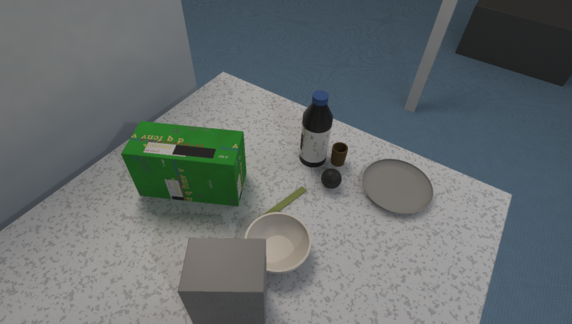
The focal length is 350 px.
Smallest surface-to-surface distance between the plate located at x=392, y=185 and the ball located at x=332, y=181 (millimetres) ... 44 mm
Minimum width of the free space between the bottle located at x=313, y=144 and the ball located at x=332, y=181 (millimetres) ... 32 mm
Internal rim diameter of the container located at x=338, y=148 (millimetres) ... 27 mm
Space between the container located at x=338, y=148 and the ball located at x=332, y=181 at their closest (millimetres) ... 32 mm
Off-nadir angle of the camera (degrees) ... 42 deg
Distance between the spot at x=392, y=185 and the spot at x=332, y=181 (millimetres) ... 131 mm
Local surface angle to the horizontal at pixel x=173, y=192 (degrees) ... 90 deg
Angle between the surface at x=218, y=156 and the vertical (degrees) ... 90 deg
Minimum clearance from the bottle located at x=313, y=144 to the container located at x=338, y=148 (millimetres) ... 9 mm
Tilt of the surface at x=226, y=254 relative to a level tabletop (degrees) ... 0 deg
